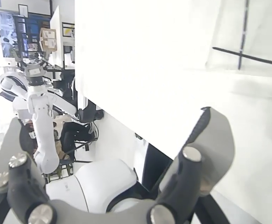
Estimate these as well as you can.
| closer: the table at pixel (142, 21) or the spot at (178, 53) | the spot at (178, 53) |
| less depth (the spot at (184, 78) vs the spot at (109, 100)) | the spot at (184, 78) |
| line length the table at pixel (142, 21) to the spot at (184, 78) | 0.16 m |
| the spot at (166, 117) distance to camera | 0.29 m |
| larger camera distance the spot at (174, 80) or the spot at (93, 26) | the spot at (93, 26) |
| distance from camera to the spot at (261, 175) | 0.19 m |
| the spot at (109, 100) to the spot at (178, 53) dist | 0.27 m |
